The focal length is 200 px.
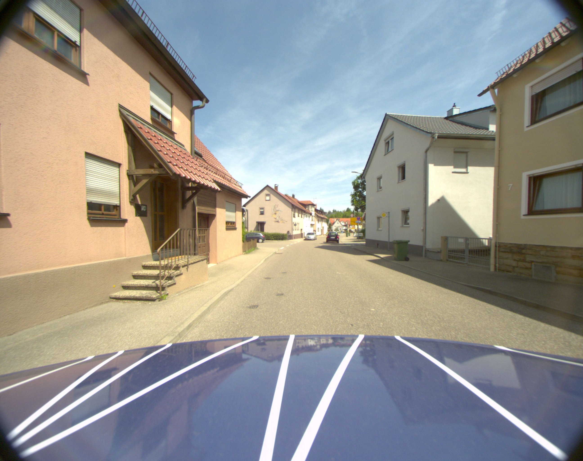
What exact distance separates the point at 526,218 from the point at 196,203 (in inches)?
437

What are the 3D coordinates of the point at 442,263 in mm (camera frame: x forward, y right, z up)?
(10042, 7372, -1480)

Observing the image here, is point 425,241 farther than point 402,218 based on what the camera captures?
No

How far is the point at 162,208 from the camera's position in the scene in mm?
6030

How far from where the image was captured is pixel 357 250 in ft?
57.1

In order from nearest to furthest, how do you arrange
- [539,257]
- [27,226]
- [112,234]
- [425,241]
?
[27,226] → [112,234] → [539,257] → [425,241]

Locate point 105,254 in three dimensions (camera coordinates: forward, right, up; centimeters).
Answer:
(413, -379, -45)

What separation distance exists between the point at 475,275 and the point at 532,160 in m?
4.25

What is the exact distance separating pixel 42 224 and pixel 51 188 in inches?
23.5

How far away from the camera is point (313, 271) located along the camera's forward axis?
8493 millimetres

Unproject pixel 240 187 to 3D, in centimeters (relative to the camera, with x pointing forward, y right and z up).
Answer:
(1195, -306, 264)

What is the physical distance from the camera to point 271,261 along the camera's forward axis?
1115 centimetres

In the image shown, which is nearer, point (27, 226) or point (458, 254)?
point (27, 226)

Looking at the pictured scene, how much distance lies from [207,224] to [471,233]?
1382 centimetres

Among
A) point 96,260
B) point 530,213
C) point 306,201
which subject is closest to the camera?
point 96,260

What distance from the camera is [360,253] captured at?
15941mm

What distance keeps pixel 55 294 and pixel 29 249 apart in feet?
2.60

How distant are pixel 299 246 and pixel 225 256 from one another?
45.9 feet

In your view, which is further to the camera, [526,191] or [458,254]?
[458,254]

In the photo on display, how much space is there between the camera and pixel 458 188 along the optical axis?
36.8 feet

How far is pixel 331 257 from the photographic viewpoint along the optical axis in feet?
43.7

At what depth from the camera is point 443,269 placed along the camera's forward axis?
9405 mm

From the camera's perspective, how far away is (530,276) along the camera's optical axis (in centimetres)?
641
